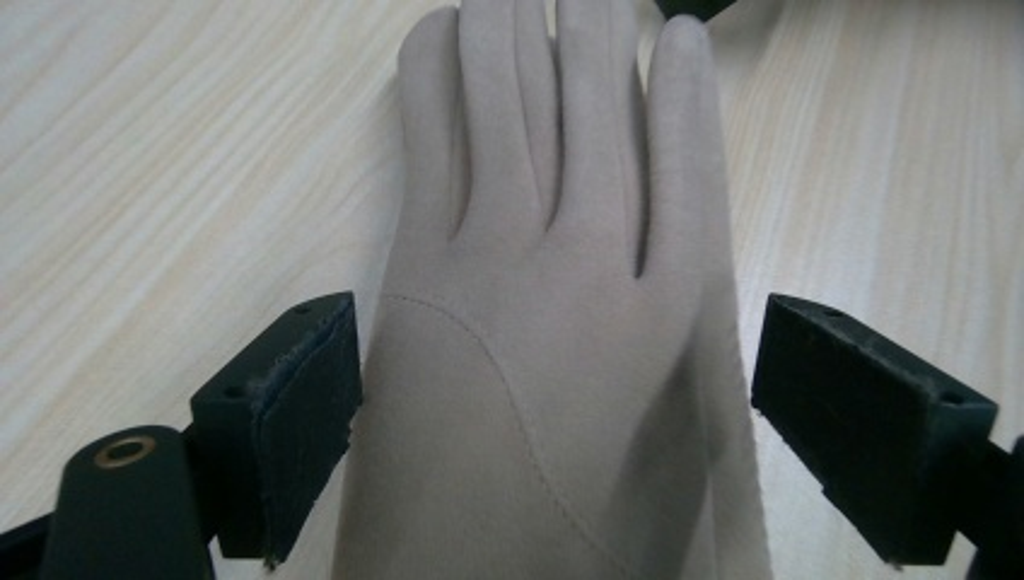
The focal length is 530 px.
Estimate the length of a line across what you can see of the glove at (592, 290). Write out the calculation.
True size ≈ 9.0 cm
Edges: (382, 290), (735, 290)
Size in the image = 735 - 382 = 353 px
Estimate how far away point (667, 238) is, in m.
0.135
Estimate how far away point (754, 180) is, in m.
0.172
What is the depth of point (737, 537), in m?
0.104
